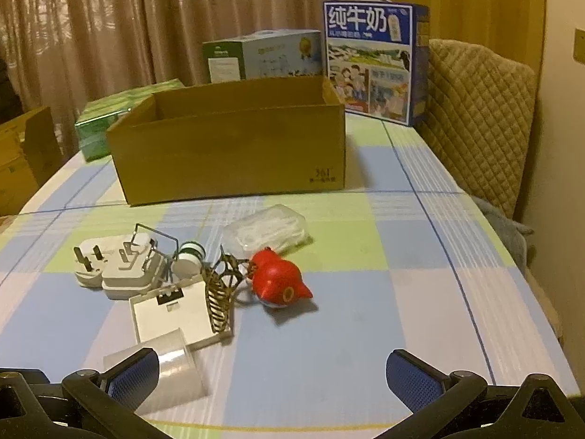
will need to grip the red bird figurine, how wide is it
Give it in centimetres. 4.5
So how far is the cardboard box located at (267, 136) from the red bird figurine located at (277, 278) (centimetres)? 22.8
Which sits further from the lens, the cardboard box located at (267, 136) or the red bird figurine? cardboard box
